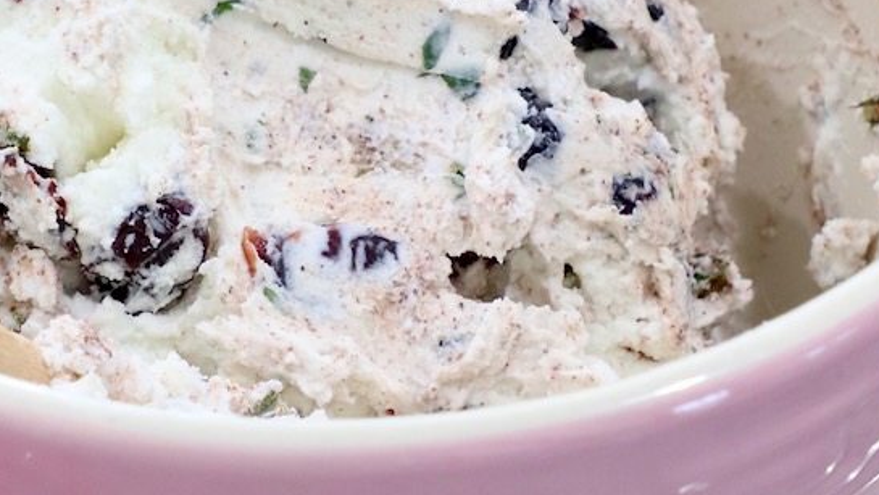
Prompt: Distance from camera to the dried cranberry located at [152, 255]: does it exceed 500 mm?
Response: no

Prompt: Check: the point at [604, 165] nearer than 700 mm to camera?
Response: yes

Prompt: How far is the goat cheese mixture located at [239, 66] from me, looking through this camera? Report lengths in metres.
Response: It's 0.353 m away.

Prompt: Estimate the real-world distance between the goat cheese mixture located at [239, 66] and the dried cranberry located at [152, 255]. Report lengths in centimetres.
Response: Looks like 2.6 cm.

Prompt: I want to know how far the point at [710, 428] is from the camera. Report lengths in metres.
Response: The camera is 0.282 m from the point at [710, 428].

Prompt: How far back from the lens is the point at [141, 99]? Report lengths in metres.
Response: The camera is 0.345 m from the point at [141, 99].

